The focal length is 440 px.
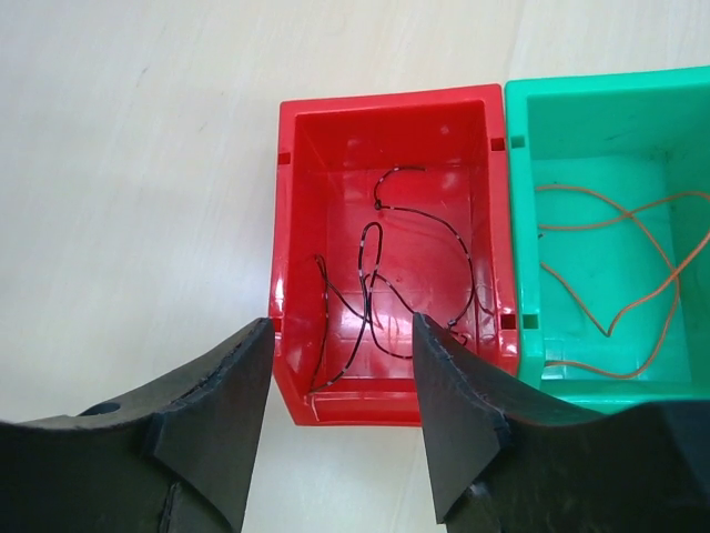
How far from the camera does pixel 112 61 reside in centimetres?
36.4

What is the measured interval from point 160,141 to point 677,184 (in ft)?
1.179

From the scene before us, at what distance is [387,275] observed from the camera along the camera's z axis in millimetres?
289

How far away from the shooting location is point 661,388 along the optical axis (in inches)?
9.24

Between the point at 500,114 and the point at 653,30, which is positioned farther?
the point at 653,30

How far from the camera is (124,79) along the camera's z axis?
35.9cm

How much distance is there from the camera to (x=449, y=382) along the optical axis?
8.9 centimetres

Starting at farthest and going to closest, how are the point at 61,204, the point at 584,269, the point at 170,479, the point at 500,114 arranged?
the point at 61,204
the point at 584,269
the point at 500,114
the point at 170,479

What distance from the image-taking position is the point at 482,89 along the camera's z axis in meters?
0.225

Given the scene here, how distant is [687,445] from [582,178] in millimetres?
287

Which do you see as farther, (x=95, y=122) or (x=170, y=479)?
(x=95, y=122)

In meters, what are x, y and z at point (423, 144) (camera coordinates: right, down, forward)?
(0.040, -0.076, 0.268)

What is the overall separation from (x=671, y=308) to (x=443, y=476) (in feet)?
0.776

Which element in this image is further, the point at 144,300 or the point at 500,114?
the point at 144,300

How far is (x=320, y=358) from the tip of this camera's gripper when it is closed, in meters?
0.132

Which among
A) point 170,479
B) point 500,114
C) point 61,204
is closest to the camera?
point 170,479

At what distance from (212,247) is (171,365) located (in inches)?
3.46

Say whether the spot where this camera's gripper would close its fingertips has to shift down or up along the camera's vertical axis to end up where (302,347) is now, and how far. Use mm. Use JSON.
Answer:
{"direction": "down", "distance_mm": 24}

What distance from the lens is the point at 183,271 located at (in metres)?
0.317

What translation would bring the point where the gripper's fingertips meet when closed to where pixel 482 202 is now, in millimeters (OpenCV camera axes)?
(74, -56, 92)

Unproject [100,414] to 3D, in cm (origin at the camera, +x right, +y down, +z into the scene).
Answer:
(-4.1, 2.3, 6.9)

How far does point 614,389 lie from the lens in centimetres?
23.5

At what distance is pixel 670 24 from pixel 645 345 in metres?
0.219

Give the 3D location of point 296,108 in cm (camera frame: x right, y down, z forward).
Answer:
(-3.3, -8.8, 23.9)

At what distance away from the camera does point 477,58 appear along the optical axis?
31.2cm

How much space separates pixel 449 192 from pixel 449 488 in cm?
23.5

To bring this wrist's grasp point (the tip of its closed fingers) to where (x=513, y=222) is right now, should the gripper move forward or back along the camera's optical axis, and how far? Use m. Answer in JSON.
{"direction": "forward", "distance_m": 0.062}
